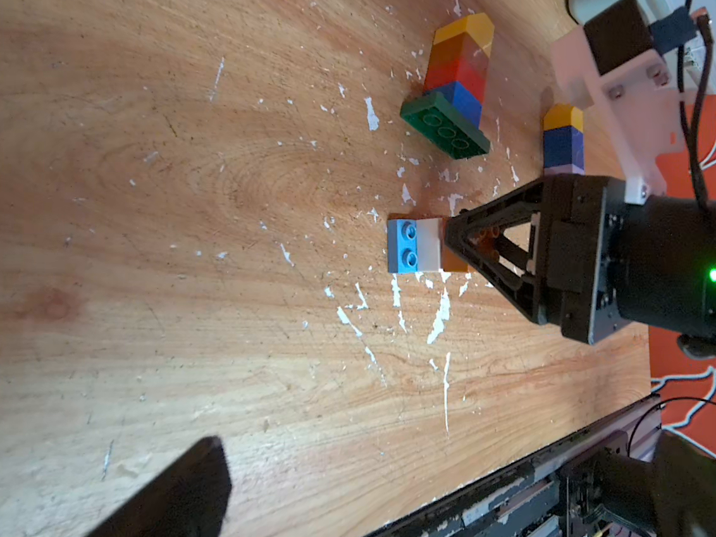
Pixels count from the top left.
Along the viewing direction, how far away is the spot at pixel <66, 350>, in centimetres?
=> 17.4 cm
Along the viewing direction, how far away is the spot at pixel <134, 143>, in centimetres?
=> 18.3 cm
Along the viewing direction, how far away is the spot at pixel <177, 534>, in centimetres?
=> 9.5 cm
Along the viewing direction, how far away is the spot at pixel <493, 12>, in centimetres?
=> 34.8 cm
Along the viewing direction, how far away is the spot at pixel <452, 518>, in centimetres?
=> 31.5 cm
